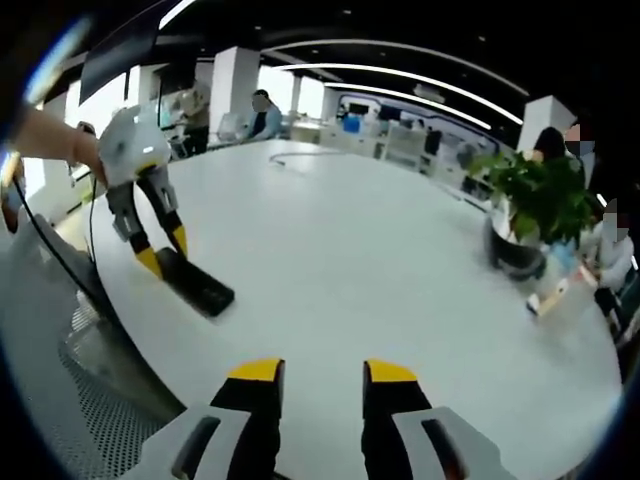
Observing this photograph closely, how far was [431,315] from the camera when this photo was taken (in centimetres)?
23.3

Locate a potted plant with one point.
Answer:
(530, 215)

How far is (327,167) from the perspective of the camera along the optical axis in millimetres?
695

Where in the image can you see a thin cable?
(300, 154)

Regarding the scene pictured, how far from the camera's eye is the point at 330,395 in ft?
0.496

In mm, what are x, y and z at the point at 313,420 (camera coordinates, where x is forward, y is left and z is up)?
(132, 6, -129)

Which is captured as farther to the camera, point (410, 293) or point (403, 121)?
point (403, 121)

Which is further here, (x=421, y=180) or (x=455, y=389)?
(x=421, y=180)

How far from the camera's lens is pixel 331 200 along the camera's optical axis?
0.457 metres

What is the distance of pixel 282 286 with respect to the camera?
0.799ft

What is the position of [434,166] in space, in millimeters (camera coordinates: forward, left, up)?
(2090, -1356, 1085)

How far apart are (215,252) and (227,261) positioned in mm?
30

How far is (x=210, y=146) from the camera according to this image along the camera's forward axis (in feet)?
7.110

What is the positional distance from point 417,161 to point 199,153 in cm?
257.3

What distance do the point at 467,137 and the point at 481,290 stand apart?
524.6 cm

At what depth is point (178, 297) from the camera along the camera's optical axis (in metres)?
0.202

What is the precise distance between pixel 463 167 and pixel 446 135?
7.954 ft

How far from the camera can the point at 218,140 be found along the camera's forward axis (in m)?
2.326

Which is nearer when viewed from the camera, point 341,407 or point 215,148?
point 341,407
